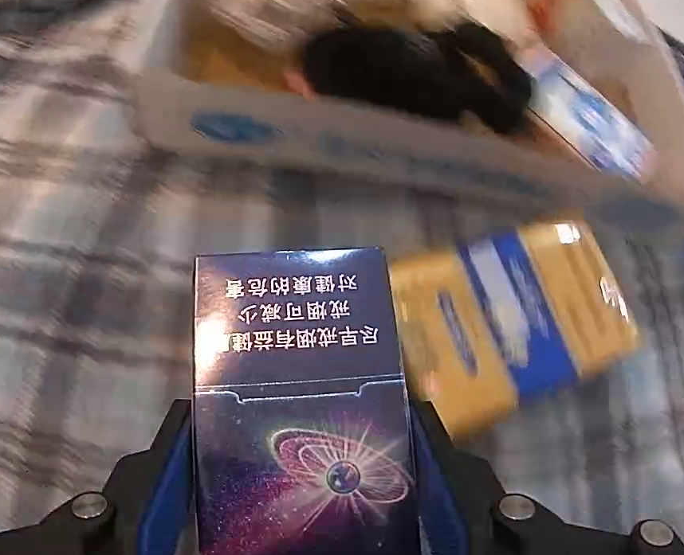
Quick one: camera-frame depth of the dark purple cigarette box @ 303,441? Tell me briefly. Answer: Looks like 9.9 centimeters.
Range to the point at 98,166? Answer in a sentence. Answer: That's 15.7 centimeters.
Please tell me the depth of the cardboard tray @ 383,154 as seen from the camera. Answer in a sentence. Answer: I'd estimate 15.5 centimeters.
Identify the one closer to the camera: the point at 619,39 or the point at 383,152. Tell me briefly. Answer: Looks like the point at 383,152.
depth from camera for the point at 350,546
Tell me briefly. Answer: Roughly 9.6 centimeters from the viewpoint.
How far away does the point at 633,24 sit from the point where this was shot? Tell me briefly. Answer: Estimated at 17.3 centimeters.
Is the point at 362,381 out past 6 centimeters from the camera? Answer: Yes
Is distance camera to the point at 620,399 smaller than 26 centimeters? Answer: Yes
